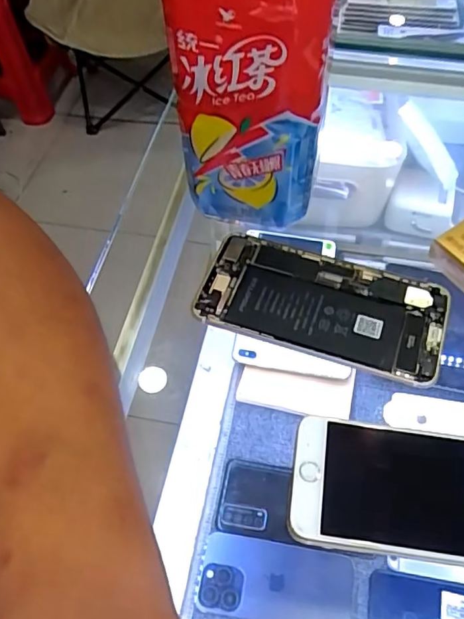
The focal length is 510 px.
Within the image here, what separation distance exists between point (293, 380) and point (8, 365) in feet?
1.289

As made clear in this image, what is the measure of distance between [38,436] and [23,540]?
41mm

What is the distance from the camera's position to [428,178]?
26.27 inches

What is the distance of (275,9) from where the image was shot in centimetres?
25.1

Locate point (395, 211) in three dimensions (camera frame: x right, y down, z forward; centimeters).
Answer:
(22.3, -13.0, 68.7)

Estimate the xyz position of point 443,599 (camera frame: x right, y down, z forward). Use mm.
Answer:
(199, 272, 458)

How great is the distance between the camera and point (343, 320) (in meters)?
0.319

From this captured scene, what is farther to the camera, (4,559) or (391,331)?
(391,331)

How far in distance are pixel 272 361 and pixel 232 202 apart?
0.929 feet

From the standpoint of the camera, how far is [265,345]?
598mm

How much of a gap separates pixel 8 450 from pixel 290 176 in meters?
0.221

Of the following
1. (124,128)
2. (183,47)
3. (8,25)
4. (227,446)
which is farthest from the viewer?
(124,128)

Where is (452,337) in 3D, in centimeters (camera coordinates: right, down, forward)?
(39.2, 5.1, 88.3)

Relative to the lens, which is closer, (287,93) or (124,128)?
(287,93)

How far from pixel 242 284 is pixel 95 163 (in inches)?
68.74

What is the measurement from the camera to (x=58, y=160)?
6.321 feet

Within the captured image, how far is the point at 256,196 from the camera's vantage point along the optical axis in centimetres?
34.0

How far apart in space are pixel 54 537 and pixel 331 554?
378 millimetres

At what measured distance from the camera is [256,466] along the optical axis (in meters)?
0.537

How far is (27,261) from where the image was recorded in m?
0.288

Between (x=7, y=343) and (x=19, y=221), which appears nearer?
(x=7, y=343)

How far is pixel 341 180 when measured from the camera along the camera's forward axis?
64.5 cm

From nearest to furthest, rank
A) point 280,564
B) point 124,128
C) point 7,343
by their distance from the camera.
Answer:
1. point 7,343
2. point 280,564
3. point 124,128
